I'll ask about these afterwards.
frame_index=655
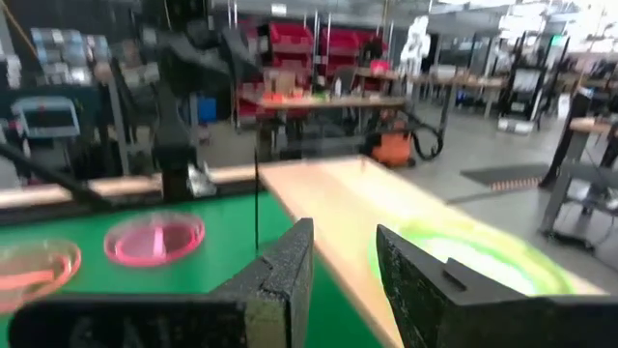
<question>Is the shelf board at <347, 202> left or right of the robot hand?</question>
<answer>Easy: right.</answer>
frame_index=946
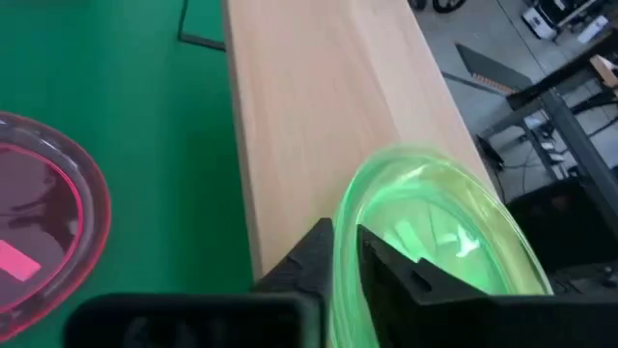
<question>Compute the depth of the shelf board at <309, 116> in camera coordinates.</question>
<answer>Roughly 16.9 cm from the viewpoint.</answer>
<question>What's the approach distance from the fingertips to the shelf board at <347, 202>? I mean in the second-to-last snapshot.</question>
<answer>The shelf board at <347, 202> is 25.5 cm ahead.</answer>
